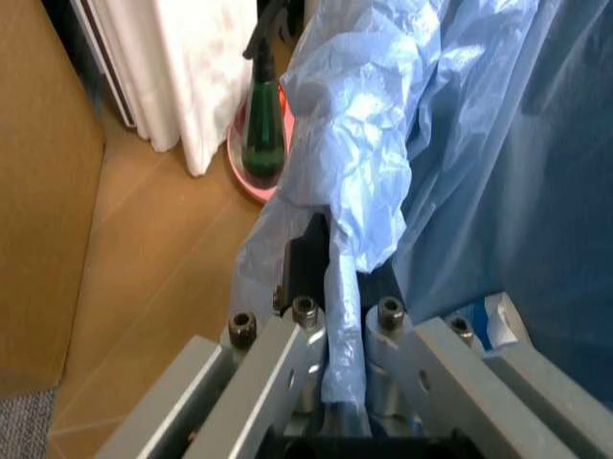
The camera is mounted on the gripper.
Prompt: How far apart, point to point, are the green spray bottle located at column 262, row 125 and the spot at column 125, row 227? Reply in plain English.
Response: Between the green spray bottle located at column 262, row 125 and the spot at column 125, row 227, the distance is 0.256 meters.

Prompt: how far away is the green spray bottle located at column 262, row 125 from the camera in this shot
Reply in plain English.
Response: The range from the camera to the green spray bottle located at column 262, row 125 is 0.471 meters.

Prompt: Checking: how far is the spot at column 137, row 320 from my camera right now? Reply in plain English.
Response: In camera coordinates, the spot at column 137, row 320 has a depth of 0.450 meters.

Prompt: What's the range from the camera to the spot at column 125, row 227? Reply in plain English.
Response: From the viewpoint of this photo, the spot at column 125, row 227 is 0.502 meters away.

Prompt: For my depth test, please say which of the spot at column 325, row 287 and the spot at column 127, row 180 is the farther object. Reply in plain English.
Response: Of the spot at column 325, row 287 and the spot at column 127, row 180, the one farther from the camera is the spot at column 127, row 180.

Prompt: Quick check: how far is the spot at column 96, row 34 from the spot at column 495, row 176? Reply in plain English.
Response: Between the spot at column 96, row 34 and the spot at column 495, row 176, the distance is 0.519 meters.

